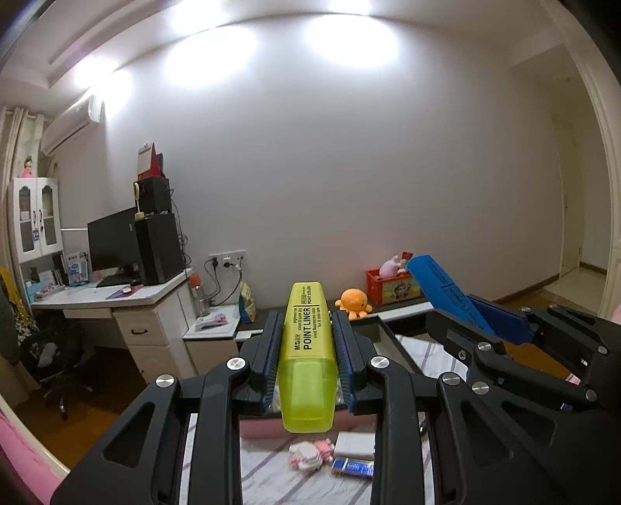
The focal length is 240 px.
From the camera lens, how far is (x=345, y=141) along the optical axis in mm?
1339

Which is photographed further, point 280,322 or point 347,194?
point 347,194

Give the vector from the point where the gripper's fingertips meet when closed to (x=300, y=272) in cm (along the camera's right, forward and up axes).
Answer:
(-2.6, 134.3, -6.9)

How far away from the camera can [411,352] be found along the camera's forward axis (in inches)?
16.37

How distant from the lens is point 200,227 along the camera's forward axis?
54.50 inches

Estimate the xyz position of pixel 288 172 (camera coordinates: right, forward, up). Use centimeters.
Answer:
(-9.6, 135.7, 49.0)

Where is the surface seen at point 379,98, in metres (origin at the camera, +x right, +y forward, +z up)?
(0.500, 1.288, 1.049)

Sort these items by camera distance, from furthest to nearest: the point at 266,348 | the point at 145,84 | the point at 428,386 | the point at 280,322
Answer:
the point at 145,84, the point at 280,322, the point at 266,348, the point at 428,386

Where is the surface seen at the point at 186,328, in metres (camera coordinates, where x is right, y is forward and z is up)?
(-0.659, 1.174, -0.405)

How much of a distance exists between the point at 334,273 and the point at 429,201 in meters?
0.823

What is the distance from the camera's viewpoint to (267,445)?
252 millimetres

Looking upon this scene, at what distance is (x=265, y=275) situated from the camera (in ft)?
4.804

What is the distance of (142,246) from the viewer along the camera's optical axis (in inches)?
41.21

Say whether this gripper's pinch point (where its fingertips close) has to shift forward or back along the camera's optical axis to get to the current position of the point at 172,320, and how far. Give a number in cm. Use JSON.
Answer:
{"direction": "forward", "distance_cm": 92.0}

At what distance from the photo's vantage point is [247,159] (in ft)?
4.346

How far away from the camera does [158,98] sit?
3.885 ft

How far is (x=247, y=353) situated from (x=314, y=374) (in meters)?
0.028

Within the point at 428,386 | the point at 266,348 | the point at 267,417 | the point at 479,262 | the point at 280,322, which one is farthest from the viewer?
the point at 479,262

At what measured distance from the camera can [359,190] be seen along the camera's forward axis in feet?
4.600

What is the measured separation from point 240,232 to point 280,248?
262mm

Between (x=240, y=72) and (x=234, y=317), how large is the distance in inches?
61.66

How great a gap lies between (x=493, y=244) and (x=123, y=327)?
2.612 m

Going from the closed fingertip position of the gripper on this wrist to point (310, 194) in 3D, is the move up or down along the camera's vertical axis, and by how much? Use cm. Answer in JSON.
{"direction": "up", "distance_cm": 39.9}

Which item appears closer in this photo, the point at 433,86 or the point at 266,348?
the point at 266,348

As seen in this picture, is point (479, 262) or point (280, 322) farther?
point (479, 262)

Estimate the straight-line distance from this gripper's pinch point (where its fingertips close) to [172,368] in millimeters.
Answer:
1211

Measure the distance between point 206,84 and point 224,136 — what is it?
45.4 centimetres
